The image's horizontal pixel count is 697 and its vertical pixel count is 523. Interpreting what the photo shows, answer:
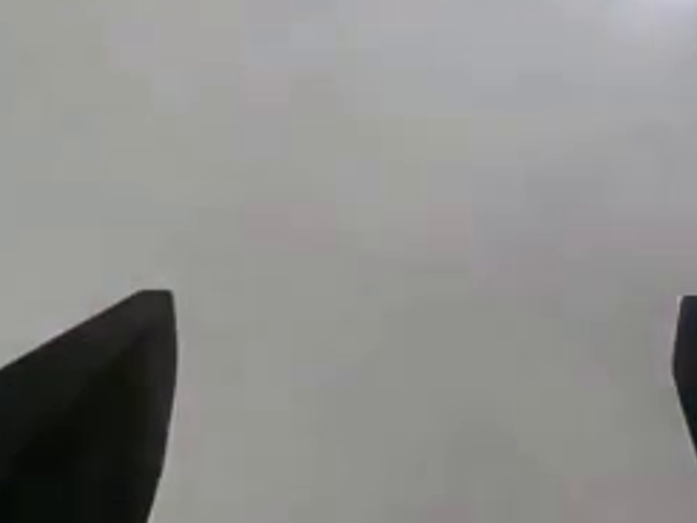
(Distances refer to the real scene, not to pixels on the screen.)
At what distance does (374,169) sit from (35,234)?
0.429ft

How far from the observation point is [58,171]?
1.115 ft

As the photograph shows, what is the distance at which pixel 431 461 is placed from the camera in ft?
1.04

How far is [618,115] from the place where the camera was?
29.4 centimetres

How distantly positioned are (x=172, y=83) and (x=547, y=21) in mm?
133

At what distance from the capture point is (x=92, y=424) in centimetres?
8.1

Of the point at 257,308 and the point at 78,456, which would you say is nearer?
the point at 78,456

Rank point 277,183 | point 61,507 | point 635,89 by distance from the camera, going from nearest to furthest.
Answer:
point 61,507
point 635,89
point 277,183

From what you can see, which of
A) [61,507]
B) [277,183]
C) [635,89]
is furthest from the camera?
[277,183]

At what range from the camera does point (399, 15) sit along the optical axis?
0.31 meters

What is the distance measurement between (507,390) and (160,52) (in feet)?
0.55

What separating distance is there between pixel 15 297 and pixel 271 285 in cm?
10.1

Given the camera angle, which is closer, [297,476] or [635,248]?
[635,248]

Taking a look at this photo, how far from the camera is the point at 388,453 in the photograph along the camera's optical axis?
32.0 cm

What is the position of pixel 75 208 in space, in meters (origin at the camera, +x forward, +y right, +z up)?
(0.340, -0.101, 0.020)

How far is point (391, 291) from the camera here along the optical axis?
315 millimetres

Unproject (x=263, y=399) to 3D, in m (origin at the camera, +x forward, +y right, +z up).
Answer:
(0.329, -0.030, -0.047)

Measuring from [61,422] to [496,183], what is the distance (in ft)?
0.80

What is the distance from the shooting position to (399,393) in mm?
317

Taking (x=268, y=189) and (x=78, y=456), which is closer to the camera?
(x=78, y=456)

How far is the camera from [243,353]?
32.9cm

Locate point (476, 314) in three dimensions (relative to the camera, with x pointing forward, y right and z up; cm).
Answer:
(31.0, 4.2, -1.7)

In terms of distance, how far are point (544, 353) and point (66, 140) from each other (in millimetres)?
186
